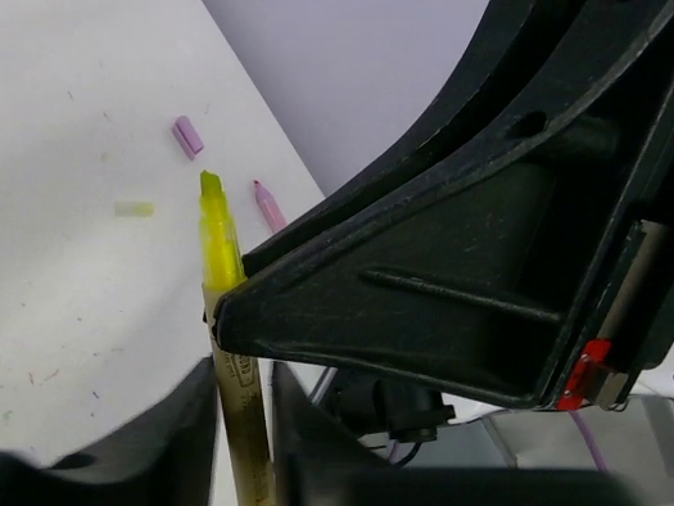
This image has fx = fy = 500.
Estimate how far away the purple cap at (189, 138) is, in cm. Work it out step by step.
Actual size ≈ 3.9 cm
Edges: (177, 120), (197, 151)
Apparent size = √((197 − 177)² + (151 − 120)²) = 37 px
Distance = focal length × actual size / apparent size = 500 × 3.9 / 37 = 52.7 cm
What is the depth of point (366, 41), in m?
0.634
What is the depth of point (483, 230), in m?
0.116
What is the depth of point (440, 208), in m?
0.111
